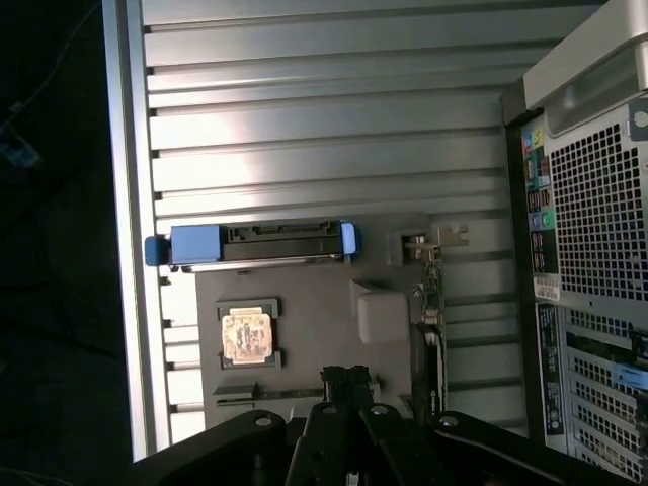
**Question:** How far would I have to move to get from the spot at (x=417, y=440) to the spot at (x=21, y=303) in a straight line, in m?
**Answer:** 1.410 metres

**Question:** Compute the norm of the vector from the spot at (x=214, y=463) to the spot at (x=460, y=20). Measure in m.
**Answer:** 0.421 metres

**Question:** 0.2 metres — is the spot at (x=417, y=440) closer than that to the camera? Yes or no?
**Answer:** Yes

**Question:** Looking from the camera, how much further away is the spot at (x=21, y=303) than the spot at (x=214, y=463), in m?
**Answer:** 1.076 metres

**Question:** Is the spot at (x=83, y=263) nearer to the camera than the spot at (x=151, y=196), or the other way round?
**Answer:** The spot at (x=151, y=196)

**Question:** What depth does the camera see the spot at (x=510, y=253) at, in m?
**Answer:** 0.373 metres

